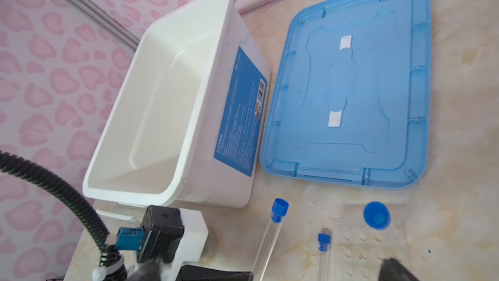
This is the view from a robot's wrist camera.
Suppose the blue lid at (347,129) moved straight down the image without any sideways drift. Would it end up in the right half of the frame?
Yes.
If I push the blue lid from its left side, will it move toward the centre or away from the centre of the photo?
Away from the centre.
